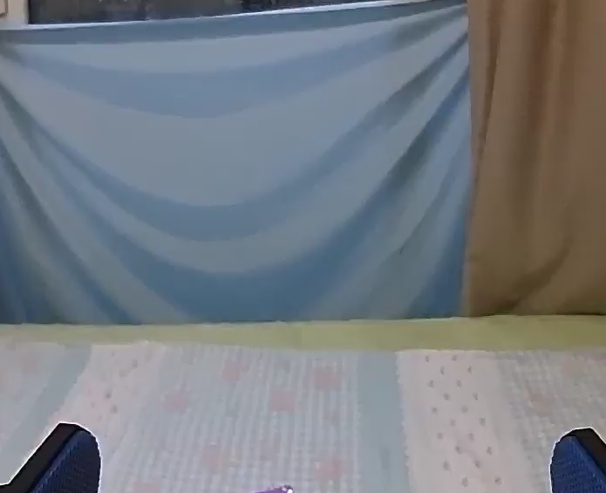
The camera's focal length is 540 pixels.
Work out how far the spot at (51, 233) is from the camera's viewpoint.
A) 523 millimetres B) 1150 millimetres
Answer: B
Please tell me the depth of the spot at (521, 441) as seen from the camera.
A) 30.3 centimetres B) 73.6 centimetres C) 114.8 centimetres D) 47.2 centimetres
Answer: B
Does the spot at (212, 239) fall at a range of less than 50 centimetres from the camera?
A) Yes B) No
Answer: B
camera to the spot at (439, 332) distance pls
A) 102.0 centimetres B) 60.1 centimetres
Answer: A
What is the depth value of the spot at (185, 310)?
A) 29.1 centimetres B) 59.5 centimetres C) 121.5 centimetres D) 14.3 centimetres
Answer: C
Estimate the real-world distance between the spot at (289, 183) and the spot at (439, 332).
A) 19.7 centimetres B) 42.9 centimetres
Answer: B
